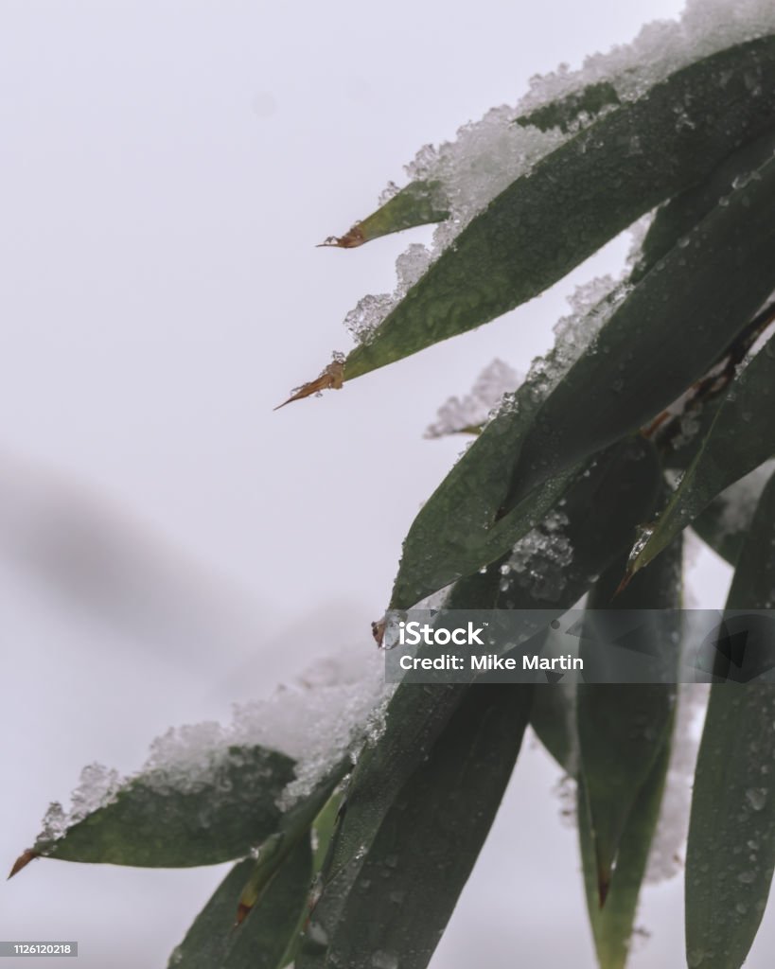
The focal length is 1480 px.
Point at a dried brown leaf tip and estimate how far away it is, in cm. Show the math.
Location: (320, 382)
Endpoints: (275, 409), (343, 368)
Span in pixels = sqrt((343 - 275)^2 + (409 - 368)^2) = 79 px
Real span: about 1.4 cm
Depth = focal length * real span / span in pixels = 1480 * 1.4 / 79 = 26.2 cm
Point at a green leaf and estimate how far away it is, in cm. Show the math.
Location: (625, 707)
Endpoints: (602, 904), (678, 543)
Span in pixels = sqrt((678 - 602)^2 + (904 - 543)^2) = 369 px
Real span: about 8.3 cm
Depth = focal length * real span / span in pixels = 1480 * 8.3 / 369 = 33.3 cm
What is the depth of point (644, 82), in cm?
29.0
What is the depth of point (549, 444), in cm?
27.4
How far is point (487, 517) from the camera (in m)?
0.273
